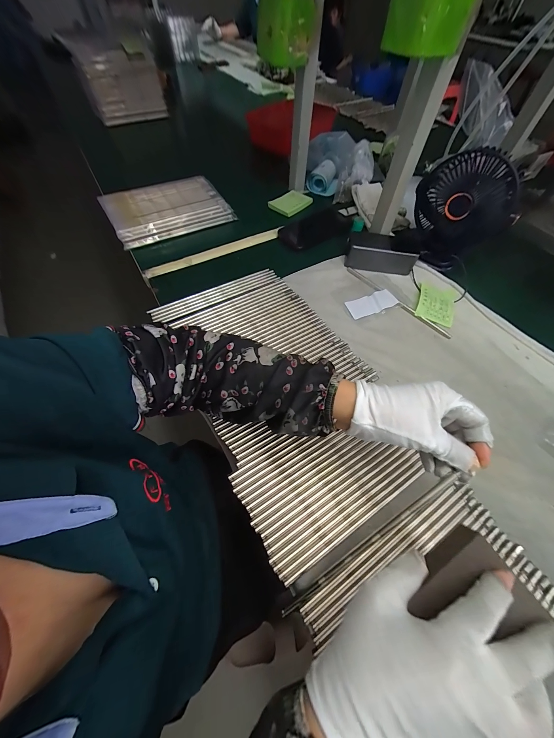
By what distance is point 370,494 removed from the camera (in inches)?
12.22

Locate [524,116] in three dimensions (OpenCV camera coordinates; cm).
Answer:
(49.6, -50.6, 52.8)

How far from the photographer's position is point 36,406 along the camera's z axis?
173 mm

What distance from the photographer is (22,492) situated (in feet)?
0.487

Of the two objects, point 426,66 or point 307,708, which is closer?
point 307,708

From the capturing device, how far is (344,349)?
425mm

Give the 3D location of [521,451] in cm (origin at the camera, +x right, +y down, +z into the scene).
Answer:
(32.3, 11.0, 34.9)

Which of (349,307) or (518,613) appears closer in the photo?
(518,613)

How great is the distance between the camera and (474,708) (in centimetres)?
14.6

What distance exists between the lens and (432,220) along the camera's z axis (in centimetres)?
51.7

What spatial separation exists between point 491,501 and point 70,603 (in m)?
0.416

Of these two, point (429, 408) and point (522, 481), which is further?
point (522, 481)

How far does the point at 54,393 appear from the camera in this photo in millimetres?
181

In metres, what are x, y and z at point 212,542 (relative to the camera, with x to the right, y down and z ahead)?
(-0.101, 0.270, 0.412)

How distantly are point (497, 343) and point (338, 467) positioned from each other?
35.8 cm

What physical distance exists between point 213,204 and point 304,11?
1.112 ft

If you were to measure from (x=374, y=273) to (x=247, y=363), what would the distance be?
1.324 ft

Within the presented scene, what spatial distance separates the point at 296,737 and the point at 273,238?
686mm

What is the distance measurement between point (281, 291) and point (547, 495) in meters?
0.474

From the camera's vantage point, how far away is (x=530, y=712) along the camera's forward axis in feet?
0.499

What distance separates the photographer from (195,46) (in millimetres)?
1855

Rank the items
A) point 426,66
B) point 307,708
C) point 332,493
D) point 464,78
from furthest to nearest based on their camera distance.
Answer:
point 464,78 > point 426,66 > point 332,493 > point 307,708

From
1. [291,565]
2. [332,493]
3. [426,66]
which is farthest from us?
[426,66]
